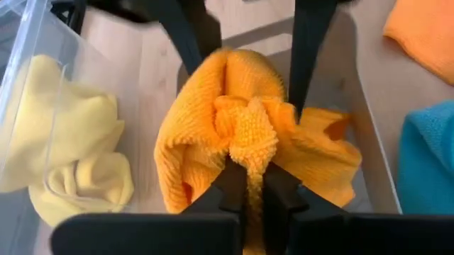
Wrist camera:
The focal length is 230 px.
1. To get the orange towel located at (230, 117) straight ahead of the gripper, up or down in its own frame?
up
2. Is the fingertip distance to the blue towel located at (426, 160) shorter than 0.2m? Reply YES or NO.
YES
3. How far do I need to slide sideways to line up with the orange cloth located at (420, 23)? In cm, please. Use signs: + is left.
-15.8
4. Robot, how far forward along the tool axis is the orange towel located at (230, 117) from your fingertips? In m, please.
0.008
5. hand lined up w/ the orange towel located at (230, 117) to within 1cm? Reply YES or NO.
NO
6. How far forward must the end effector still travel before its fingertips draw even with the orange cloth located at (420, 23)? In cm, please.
12.4
